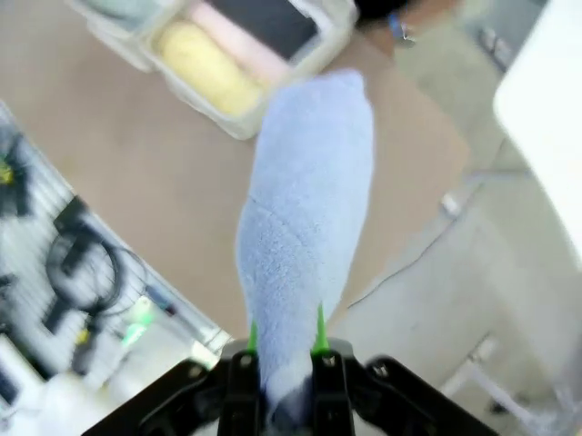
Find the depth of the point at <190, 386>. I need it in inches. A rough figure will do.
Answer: 4 inches
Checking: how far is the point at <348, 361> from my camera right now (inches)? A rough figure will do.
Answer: 4 inches
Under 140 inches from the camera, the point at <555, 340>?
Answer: Yes
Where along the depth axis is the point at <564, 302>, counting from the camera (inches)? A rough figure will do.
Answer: 69 inches
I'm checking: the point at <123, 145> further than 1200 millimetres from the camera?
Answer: No
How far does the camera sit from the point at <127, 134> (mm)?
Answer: 546 millimetres
